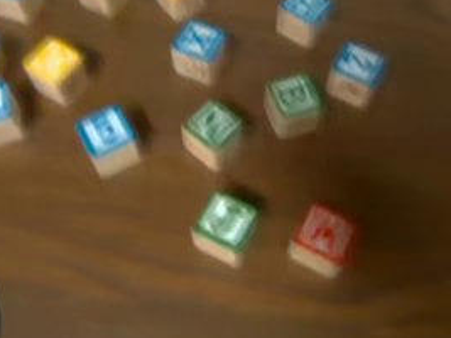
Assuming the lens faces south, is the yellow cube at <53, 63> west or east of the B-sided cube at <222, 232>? East.
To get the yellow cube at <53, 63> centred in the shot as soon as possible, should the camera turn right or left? Left.
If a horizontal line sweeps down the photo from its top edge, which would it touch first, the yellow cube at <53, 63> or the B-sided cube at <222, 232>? The yellow cube.
